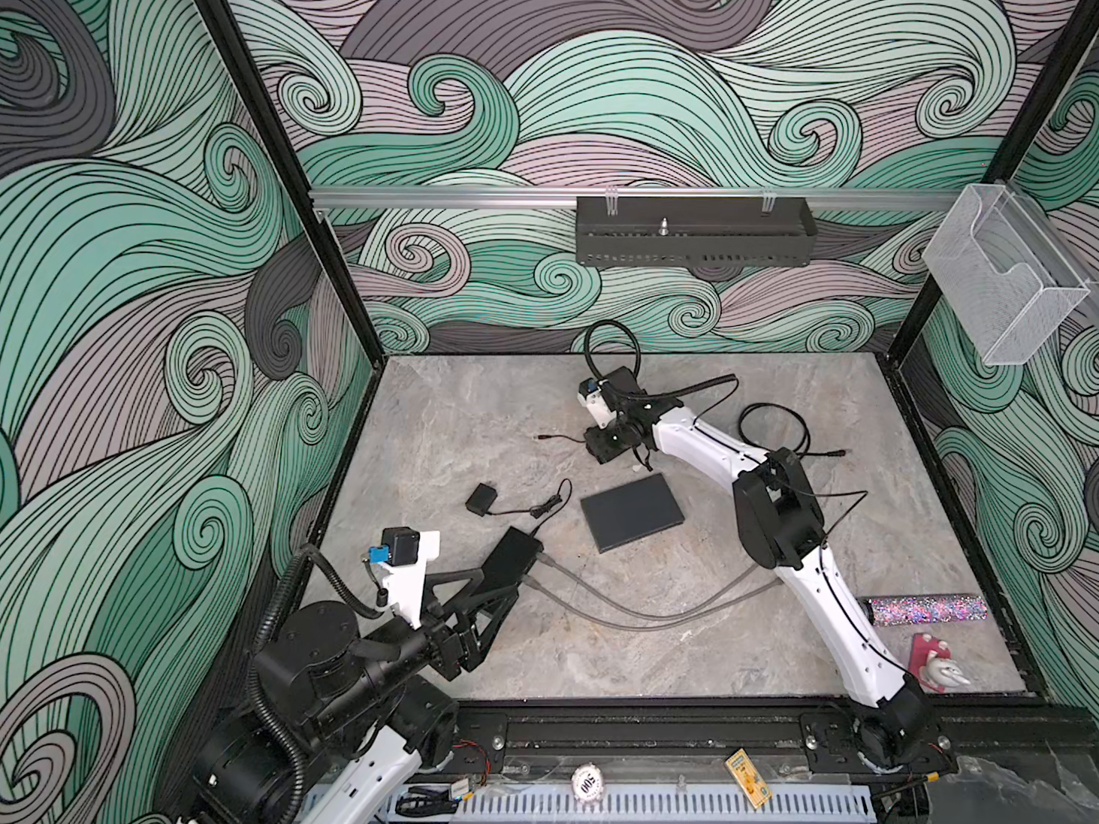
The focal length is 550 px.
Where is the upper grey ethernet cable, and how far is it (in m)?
(549, 562), 0.922 m
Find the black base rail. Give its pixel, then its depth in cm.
(665, 738), 76.4 cm
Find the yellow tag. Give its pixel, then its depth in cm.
(750, 780), 71.1 cm
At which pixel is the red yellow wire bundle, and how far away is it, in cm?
(463, 742), 73.8 cm
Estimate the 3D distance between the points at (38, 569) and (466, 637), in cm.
42.8
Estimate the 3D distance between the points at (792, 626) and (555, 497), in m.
0.449
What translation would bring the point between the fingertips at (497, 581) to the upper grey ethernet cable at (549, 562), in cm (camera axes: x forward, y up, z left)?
30.9, -7.1, -2.2
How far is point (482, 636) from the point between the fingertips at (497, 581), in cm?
7.0
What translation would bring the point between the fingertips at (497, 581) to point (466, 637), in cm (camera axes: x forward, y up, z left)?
-8.8, -2.5, 1.1
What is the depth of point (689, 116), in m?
0.893
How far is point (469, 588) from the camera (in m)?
0.624
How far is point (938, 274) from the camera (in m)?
0.975
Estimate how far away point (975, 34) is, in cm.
80.2
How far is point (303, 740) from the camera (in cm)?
44.1
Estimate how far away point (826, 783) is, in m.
0.719
